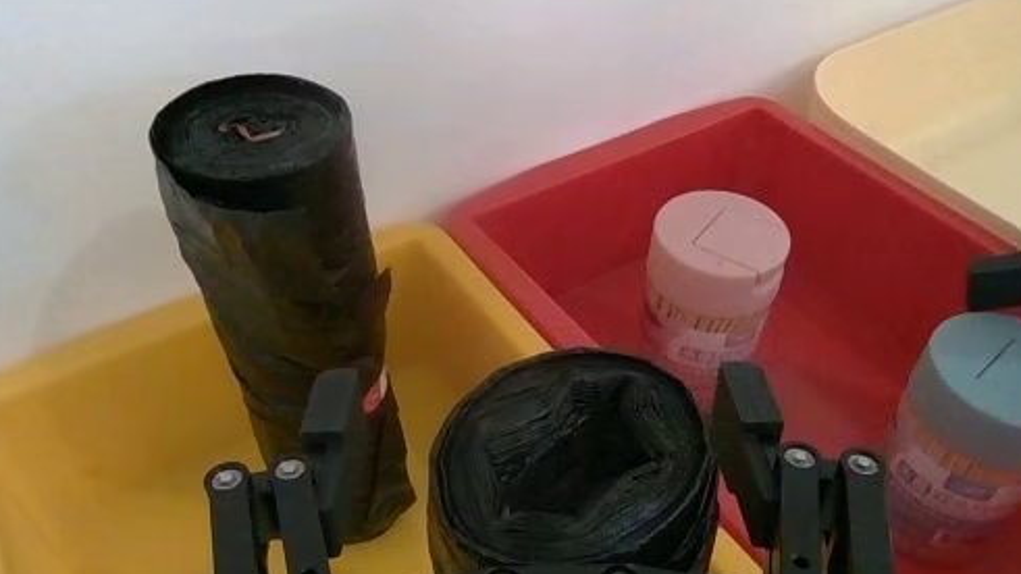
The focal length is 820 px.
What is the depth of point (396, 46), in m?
0.27
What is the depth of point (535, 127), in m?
0.34
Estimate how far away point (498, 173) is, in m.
0.34
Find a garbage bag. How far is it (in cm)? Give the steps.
Position in the image: (570, 468)
Opposite edges: (431, 464), (710, 457)
Apparent span = √((710 - 431)² + (464 - 457)²) = 279 px
Actual span ≈ 4.5 cm
Distance = focal length · actual span / apparent span = 820 · 4.5 / 279 = 13.2 cm
